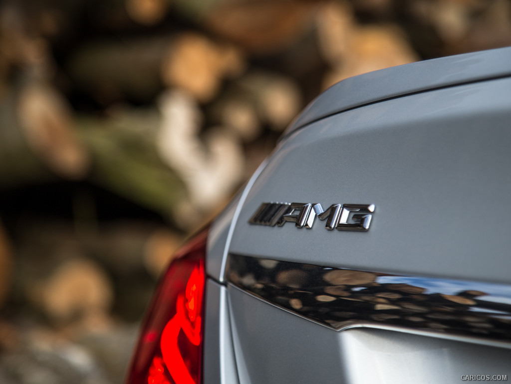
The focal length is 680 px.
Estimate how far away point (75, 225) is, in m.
2.359
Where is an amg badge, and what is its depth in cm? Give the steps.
Position in the image: (311, 212)
Edge pixels: (253, 214), (372, 216)
Size in pixels = √((372 - 253)² + (216 - 214)²) = 119 px
Actual size ≈ 16.6 cm
Depth = focal length × actual size / size in pixels = 680 × 16.6 / 119 = 94.9 cm
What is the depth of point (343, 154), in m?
0.945
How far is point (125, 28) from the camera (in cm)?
268.7
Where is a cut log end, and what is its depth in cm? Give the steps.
Position in the image: (51, 131)
Edge pixels: (26, 86), (78, 178)
Size in pixels = √((78 - 26)² + (178 - 86)²) = 106 px
Actual size ≈ 32.3 cm
Depth = focal length × actual size / size in pixels = 680 × 32.3 / 106 = 207.2 cm
